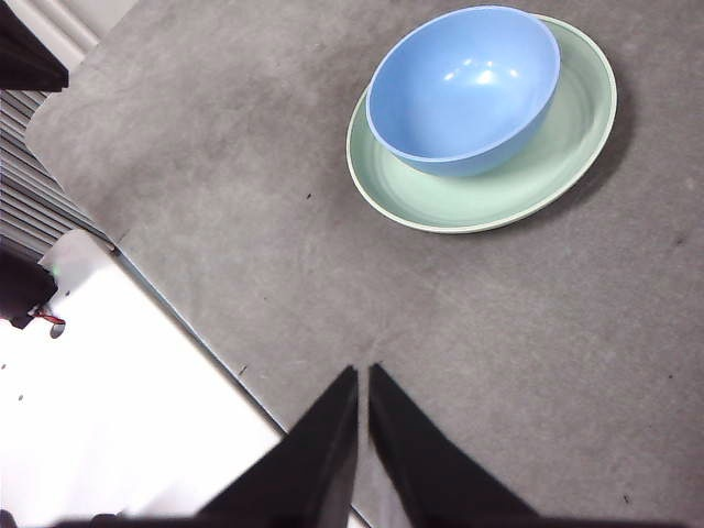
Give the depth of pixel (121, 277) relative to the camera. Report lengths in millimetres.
484 millimetres
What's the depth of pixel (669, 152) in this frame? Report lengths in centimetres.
33 centimetres
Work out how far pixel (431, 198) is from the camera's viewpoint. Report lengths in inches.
15 inches
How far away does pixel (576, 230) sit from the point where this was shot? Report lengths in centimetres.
33 centimetres
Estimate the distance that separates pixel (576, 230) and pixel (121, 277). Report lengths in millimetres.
408 millimetres
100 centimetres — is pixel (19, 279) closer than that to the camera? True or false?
true
